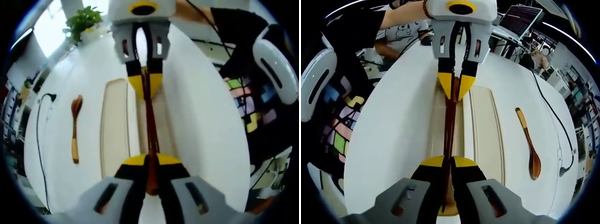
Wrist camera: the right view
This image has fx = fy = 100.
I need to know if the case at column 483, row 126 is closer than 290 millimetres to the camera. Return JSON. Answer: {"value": true}
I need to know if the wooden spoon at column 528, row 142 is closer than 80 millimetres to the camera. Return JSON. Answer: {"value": false}
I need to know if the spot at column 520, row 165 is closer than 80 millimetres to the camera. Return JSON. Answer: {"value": false}
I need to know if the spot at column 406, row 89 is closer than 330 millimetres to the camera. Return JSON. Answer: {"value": true}
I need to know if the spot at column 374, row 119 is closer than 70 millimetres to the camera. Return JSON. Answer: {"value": false}
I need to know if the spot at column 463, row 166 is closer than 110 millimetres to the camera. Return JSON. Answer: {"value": true}
